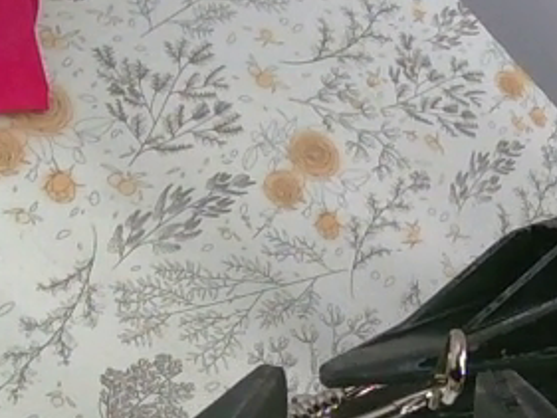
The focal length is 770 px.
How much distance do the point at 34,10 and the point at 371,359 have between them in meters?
0.412

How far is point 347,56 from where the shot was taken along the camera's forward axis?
0.619 meters

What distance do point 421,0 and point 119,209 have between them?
0.343m

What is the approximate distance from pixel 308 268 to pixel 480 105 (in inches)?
9.38

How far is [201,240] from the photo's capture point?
0.500 meters

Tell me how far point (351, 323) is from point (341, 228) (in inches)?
2.78

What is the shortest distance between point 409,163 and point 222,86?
0.491 feet

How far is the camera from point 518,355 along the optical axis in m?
0.171

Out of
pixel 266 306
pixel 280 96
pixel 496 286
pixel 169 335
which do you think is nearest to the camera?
pixel 496 286

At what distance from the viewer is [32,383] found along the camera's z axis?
42.6 cm

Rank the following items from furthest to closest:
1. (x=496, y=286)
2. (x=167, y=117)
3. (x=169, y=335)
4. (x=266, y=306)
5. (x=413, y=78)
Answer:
1. (x=413, y=78)
2. (x=167, y=117)
3. (x=266, y=306)
4. (x=169, y=335)
5. (x=496, y=286)

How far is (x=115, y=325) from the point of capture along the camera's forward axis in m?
0.456

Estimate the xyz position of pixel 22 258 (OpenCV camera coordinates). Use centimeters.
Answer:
(-14.1, 2.9, 45.6)

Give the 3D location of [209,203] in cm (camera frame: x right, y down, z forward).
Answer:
(-4.3, -0.3, 51.4)

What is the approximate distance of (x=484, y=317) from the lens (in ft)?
0.610

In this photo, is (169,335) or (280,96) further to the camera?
(280,96)

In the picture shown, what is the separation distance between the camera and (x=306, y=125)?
572 millimetres

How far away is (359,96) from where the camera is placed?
1.983 ft

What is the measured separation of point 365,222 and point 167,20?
0.197m

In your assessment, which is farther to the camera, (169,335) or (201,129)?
(201,129)

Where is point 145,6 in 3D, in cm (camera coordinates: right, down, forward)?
(-8.9, -13.8, 56.9)

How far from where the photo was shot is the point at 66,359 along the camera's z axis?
1.436 feet
